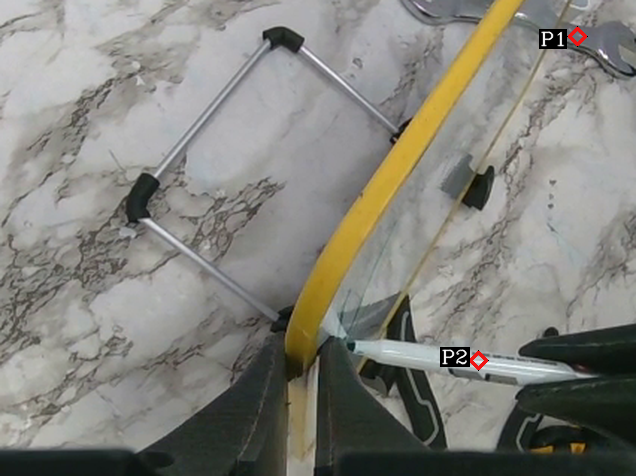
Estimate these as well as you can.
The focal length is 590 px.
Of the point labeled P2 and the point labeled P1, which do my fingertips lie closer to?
My pick is the point labeled P2.
